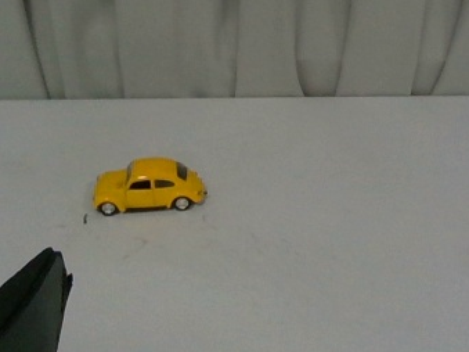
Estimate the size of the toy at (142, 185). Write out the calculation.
Physical span ≈ 9.6 cm
Edge pixels: (95, 189), (201, 181)
Span in the image = √((201 − 95)² + (189 − 181)²) = 106 px
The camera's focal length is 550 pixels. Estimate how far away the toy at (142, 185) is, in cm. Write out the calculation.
Distance from the camera = focal length × physical span ÷ span in the image = 550 × 9.6 ÷ 106 = 49.8 cm
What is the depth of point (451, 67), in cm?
64.6
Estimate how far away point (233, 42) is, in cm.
63.4
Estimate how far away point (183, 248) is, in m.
0.468
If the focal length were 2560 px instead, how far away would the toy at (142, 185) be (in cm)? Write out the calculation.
Distance from the camera = focal length × physical span ÷ span in the image = 2560 × 9.6 ÷ 106 = 231.8 cm
